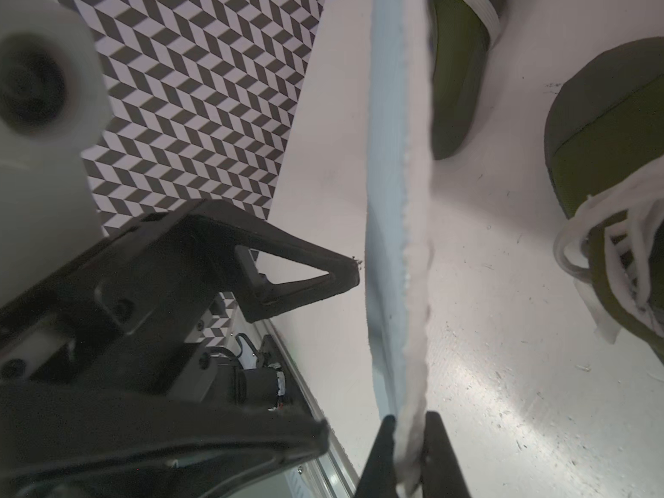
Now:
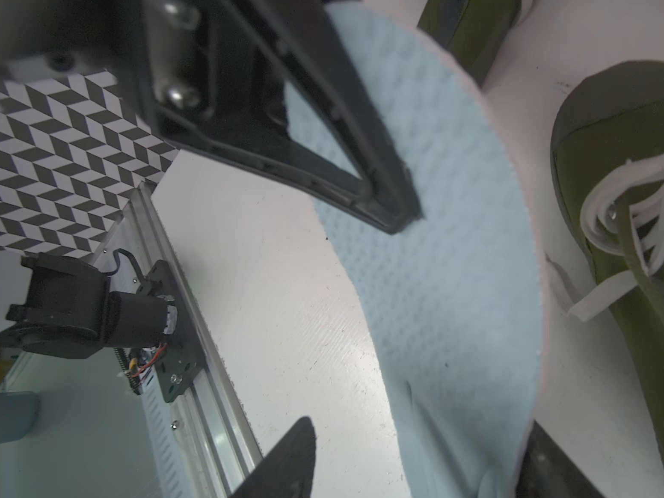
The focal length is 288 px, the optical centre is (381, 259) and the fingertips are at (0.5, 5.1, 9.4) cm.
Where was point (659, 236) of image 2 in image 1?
[636, 269]
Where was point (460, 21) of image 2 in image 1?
[436, 73]
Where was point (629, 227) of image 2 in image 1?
[605, 260]
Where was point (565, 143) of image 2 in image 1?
[558, 157]
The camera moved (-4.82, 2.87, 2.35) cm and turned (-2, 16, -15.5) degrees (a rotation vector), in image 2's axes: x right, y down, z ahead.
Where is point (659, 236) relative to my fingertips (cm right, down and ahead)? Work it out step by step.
Same point in image 1: (636, 269)
Lens distortion: small
Without the rotation = (636, 269) rotated by (2, -16, 15.5) degrees = (511, 305)
Parallax in x = 511 - 659 = -148 px
Pixels from centre = 511 - 381 = 130 px
Depth = (focal length * move right - pixels from centre * move ahead) / parallax = (288 * (-4.82) - 130 * 2.35) / (-148) = (-1388.16 - 305.5) / (-148) = -1693.66 / (-148) = 11.4 cm
Right of the camera = (x - centre x) * depth / focal length = (659 - 381) * 11.4 / 288 = 11.0 cm
Down from the camera = (y - centre y) * depth / focal length = (236 - 259) * 11.4 / 288 = -0.9 cm
Offset = (right, down, depth) - fingertips = (11.0, -0.9, 11.4) - (0.5, 5.1, 9.4) = (10.5, -6.0, 2.0) cm
Between the fingers? no
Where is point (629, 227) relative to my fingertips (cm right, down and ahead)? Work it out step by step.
Same point in image 1: (605, 260)
Lens distortion: small
Without the rotation = (605, 260) rotated by (2, -16, 15.5) degrees = (491, 292)
Parallax in x = 491 - 629 = -138 px
Pixels from centre = 491 - 381 = 110 px
Depth = (focal length * move right - pixels from centre * move ahead) / parallax = (288 * (-4.82) - 110 * 2.35) / (-138) = (-1388.16 - 258.5) / (-138) = -1646.66 / (-138) = 11.9 cm
Right of the camera = (x - centre x) * depth / focal length = (629 - 381) * 11.9 / 288 = 10.2 cm
Down from the camera = (y - centre y) * depth / focal length = (227 - 259) * 11.9 / 288 = -1.3 cm
Offset = (right, down, depth) - fingertips = (10.2, -1.3, 11.9) - (0.5, 5.1, 9.4) = (9.7, -6.4, 2.5) cm
Between the fingers? no
